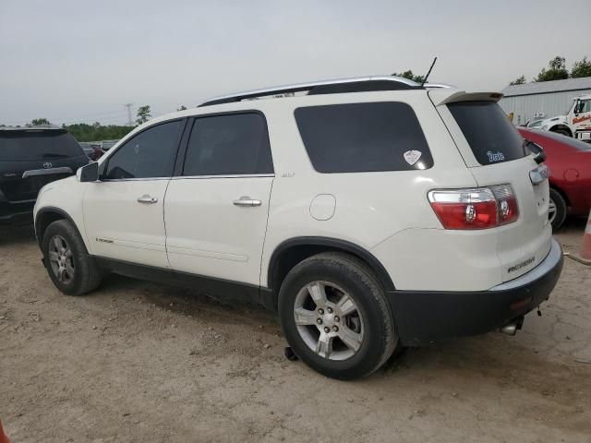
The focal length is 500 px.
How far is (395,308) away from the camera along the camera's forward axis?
2811mm

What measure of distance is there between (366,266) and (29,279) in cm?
443

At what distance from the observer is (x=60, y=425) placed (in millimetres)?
2848

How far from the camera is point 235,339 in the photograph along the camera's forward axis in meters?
3.89

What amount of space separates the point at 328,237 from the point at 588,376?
6.19 ft

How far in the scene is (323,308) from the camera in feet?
10.2

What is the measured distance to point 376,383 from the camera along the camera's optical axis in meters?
3.16

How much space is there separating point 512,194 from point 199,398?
2.21 metres

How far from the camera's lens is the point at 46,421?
2.89m

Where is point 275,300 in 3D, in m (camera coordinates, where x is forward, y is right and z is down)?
(3.41, -0.14, 0.54)

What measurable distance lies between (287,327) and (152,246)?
4.71 feet

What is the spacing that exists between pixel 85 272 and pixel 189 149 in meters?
1.86

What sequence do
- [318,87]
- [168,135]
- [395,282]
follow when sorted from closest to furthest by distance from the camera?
1. [395,282]
2. [318,87]
3. [168,135]

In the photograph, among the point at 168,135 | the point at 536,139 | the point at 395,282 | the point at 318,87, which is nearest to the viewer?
the point at 395,282

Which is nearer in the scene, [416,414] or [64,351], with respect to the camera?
[416,414]

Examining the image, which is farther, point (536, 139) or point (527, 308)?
point (536, 139)

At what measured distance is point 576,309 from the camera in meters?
4.16

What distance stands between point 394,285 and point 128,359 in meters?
2.06

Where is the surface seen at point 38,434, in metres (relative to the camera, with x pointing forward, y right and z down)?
(2.77, -1.43, 1.19)

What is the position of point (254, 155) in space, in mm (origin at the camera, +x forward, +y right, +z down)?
(3451, -285, -458)

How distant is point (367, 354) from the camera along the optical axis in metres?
2.95

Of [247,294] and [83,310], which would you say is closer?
[247,294]

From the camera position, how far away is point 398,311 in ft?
9.20
